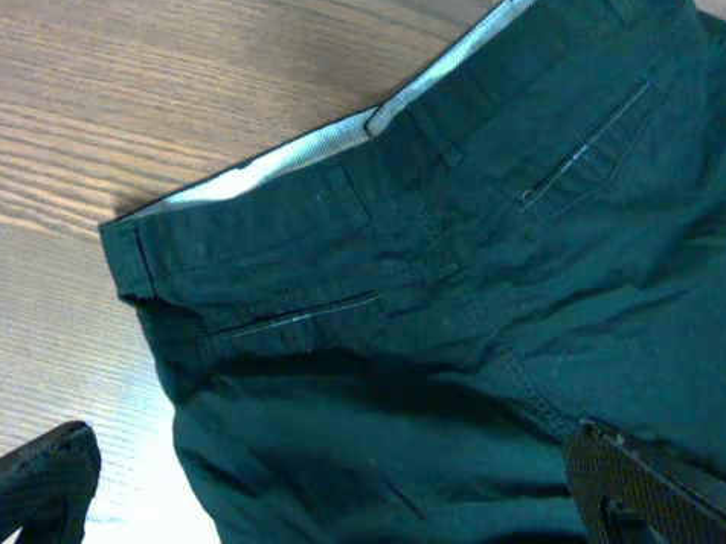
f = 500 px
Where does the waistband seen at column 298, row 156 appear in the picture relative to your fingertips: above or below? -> above
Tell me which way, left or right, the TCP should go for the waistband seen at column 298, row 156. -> left
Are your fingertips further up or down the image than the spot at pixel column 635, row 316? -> down
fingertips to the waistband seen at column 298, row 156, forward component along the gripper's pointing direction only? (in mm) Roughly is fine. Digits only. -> 276
